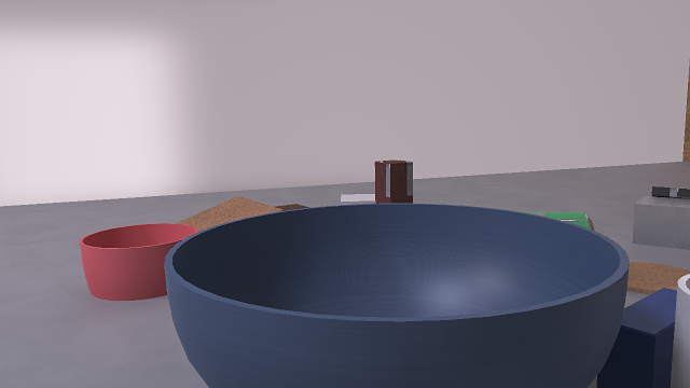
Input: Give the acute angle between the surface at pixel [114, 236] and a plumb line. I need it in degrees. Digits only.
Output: 1
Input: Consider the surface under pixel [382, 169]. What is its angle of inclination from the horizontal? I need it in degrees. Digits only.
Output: 90
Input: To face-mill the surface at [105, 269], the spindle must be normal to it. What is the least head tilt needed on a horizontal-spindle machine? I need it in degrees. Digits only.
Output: 3
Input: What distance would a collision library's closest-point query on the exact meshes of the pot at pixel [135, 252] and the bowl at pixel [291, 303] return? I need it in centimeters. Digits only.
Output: 16
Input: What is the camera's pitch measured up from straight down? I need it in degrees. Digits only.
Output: 81
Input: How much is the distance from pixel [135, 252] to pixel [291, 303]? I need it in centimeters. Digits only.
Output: 18
